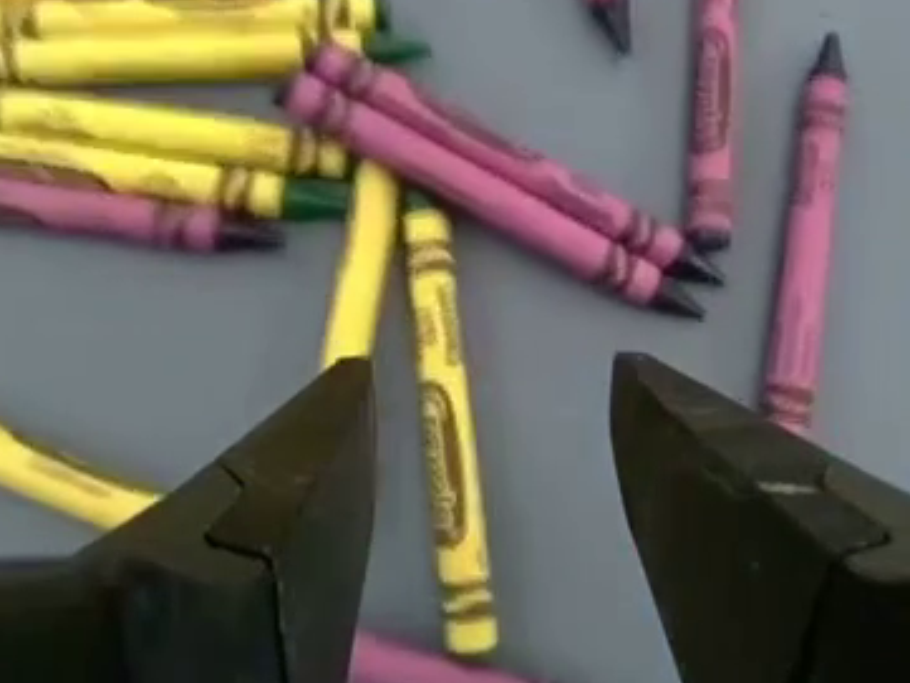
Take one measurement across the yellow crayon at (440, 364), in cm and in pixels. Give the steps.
True span: about 8.0 cm
Edges: (423, 206), (473, 657)
Span in the image = sqrt((473 - 423)^2 + (657 - 206)^2) = 454 px
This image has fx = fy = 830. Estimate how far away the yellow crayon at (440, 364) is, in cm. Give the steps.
Distance = focal length * true span / span in the image = 830 * 8.0 / 454 = 14.6 cm
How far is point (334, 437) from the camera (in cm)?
8.1
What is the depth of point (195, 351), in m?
0.152
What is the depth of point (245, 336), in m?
0.153
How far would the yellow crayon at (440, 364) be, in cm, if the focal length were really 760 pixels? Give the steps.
Distance = focal length * true span / span in the image = 760 * 8.0 / 454 = 13.4 cm
